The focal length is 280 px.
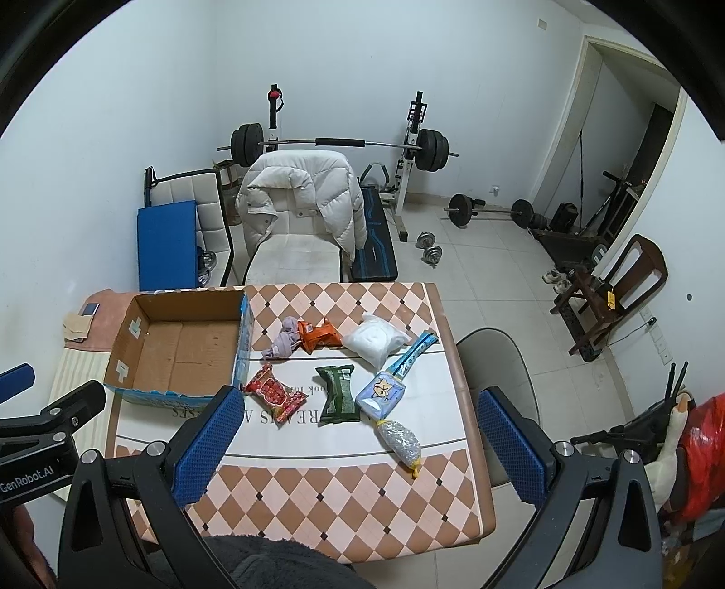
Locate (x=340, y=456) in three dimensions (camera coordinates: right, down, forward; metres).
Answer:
(-0.040, 0.290, 0.487)

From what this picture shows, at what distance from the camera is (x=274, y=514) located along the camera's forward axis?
15.59 inches

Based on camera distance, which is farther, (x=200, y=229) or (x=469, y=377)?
(x=200, y=229)

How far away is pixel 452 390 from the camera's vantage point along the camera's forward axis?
0.594 metres

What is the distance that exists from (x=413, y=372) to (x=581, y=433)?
4.838 ft

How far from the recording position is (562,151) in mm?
1876

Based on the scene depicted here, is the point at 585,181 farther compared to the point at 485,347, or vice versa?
the point at 585,181

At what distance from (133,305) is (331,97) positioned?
189.1 centimetres

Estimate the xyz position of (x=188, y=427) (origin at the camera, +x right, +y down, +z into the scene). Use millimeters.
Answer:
(-62, 43, 79)

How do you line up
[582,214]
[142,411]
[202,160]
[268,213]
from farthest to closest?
[582,214] → [202,160] → [268,213] → [142,411]

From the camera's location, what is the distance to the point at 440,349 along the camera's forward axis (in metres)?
0.660

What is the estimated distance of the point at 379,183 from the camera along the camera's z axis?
7.101ft

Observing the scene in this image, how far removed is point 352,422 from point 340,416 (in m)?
0.030

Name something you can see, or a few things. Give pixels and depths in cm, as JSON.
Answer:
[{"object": "orange packet", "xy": [320, 335], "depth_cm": 61.0}, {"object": "light blue pouch", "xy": [381, 392], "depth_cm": 55.5}, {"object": "red snack packet", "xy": [274, 392], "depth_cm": 52.3}, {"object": "blue tube packet", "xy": [415, 354], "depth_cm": 61.8}, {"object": "white bag", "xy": [374, 340], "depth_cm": 60.3}, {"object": "green packet", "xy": [340, 394], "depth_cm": 52.4}]

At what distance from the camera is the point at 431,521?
0.412 meters

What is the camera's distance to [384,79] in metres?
1.508

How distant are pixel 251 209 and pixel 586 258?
2.674 m

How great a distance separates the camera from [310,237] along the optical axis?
51.77 inches
